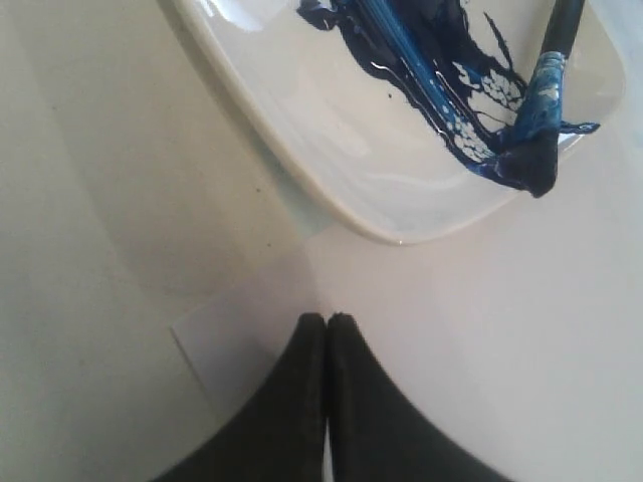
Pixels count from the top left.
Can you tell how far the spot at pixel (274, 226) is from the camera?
About 13.2 cm
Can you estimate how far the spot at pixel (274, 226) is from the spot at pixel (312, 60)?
About 4.8 cm
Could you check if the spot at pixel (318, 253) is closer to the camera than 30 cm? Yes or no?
Yes
